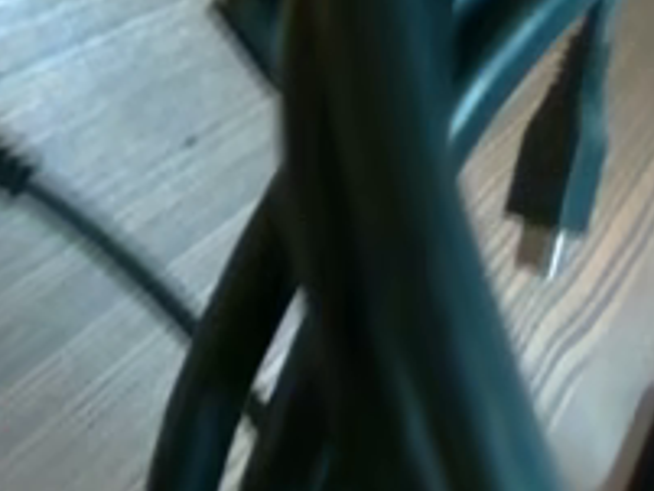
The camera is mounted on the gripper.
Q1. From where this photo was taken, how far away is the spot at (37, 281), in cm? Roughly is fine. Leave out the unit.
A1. 27

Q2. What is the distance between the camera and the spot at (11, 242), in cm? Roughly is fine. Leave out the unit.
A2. 26

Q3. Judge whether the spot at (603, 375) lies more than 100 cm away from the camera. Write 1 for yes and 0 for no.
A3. 0

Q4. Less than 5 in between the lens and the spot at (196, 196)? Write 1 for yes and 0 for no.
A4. 0

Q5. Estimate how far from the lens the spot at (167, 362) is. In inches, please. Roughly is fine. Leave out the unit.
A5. 12

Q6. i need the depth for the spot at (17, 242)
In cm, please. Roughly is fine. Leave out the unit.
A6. 26

